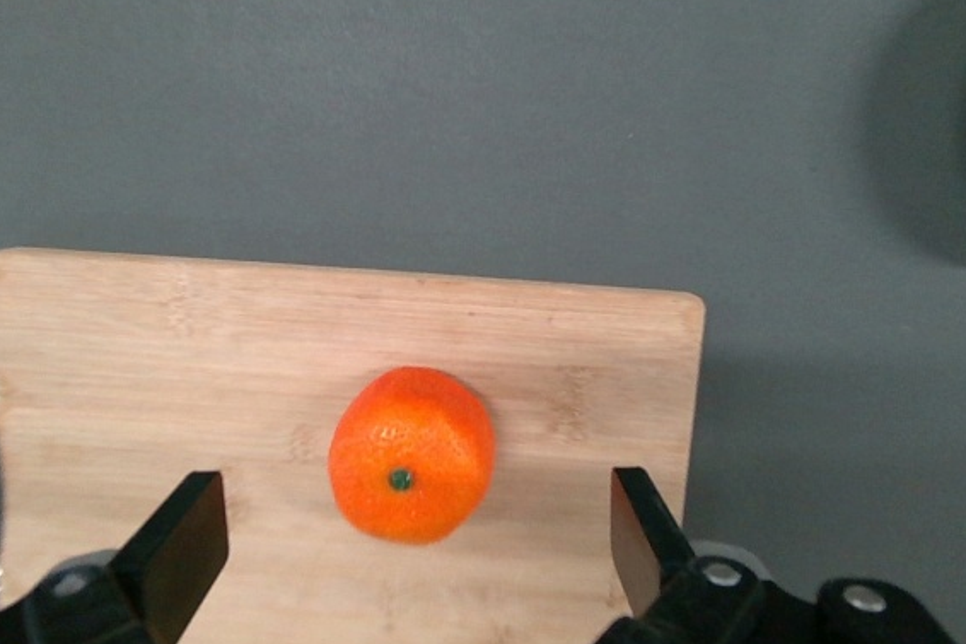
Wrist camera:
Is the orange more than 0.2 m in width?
No.
